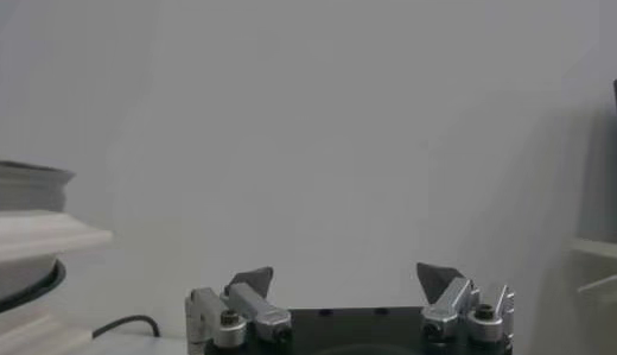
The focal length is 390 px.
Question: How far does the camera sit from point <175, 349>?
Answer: Somewhere near 52.1 cm.

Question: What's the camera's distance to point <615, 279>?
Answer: Around 48.9 cm.

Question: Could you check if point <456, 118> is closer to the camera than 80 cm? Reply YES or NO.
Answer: YES

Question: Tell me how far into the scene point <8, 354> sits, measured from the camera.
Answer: The camera is 20.0 cm from point <8, 354>.

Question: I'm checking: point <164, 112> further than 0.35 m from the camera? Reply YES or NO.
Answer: YES

